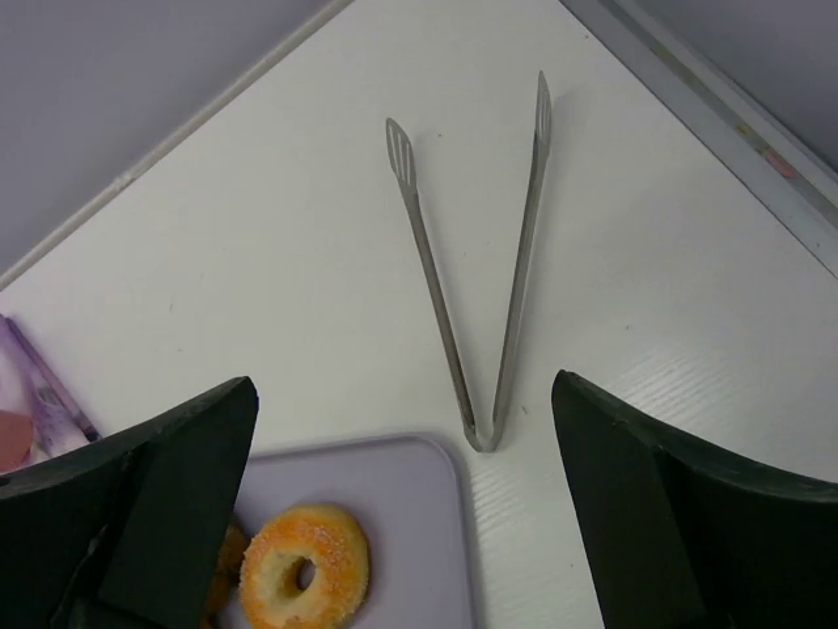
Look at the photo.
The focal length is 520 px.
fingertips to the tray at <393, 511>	23.1cm
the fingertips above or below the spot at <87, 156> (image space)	below
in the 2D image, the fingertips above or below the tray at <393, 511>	above
